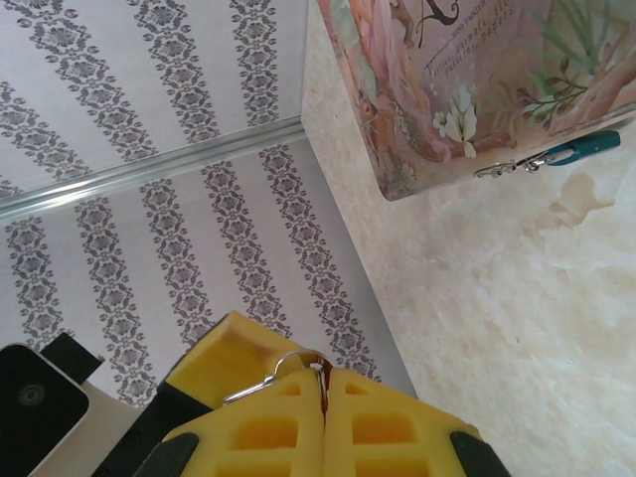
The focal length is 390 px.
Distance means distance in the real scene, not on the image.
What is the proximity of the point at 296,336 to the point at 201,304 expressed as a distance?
0.659 ft

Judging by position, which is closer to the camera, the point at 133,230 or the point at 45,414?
the point at 45,414

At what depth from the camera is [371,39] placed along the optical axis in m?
0.238

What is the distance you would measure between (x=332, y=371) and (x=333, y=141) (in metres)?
0.612

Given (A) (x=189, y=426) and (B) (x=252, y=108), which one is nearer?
(A) (x=189, y=426)

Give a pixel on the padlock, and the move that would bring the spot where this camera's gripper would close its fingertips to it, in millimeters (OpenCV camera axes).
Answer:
(586, 147), offset (134, -83, 100)

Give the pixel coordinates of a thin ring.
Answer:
(298, 360)

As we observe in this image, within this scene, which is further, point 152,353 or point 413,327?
point 152,353

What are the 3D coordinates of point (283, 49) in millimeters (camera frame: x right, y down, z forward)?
(-61, -342, 687)

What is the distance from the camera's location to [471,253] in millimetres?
372

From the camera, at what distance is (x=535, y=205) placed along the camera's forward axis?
0.894 ft

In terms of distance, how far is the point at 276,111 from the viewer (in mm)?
841

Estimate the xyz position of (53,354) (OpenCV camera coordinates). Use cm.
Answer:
(-11.4, 4.8, 16.7)

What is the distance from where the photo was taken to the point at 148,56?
0.597 meters

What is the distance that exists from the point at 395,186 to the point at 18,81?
23.36 inches

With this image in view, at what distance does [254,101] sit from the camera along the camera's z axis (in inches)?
30.94

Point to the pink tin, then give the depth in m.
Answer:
[477, 70], 0.162 m

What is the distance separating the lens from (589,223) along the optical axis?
234 mm

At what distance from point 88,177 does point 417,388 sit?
765 mm

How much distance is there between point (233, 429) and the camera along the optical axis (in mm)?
67
